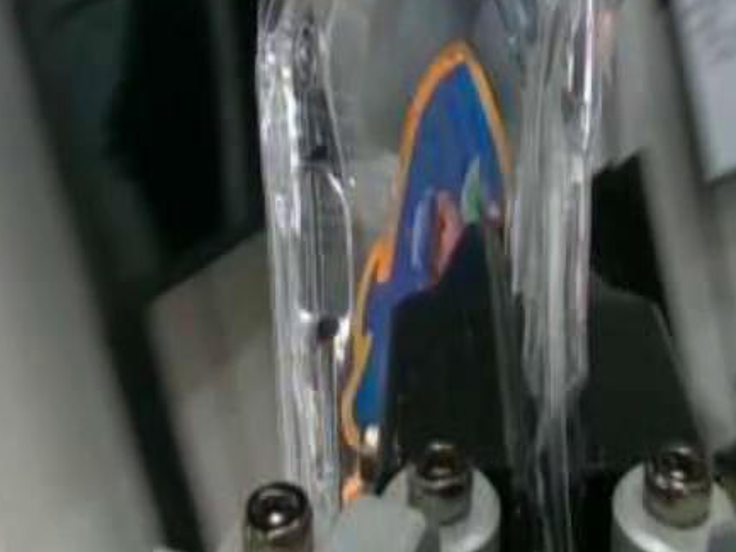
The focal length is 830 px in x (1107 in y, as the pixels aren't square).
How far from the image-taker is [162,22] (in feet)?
2.76

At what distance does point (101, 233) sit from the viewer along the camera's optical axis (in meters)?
0.76

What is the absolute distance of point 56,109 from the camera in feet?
2.34

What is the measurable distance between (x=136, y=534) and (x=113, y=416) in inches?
3.92

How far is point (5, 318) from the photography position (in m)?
0.81

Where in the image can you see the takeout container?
[439,104]

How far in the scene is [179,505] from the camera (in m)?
0.83

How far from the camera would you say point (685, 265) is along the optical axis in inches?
96.02

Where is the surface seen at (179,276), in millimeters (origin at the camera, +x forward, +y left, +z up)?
(826, 183, 0)

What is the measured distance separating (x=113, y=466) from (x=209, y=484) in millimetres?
106

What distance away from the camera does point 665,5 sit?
2.32m

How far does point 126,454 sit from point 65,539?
11.2 centimetres

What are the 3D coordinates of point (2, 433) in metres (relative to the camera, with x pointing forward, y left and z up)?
(0.785, 0.331, -0.108)

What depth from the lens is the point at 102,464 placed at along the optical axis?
2.939 ft
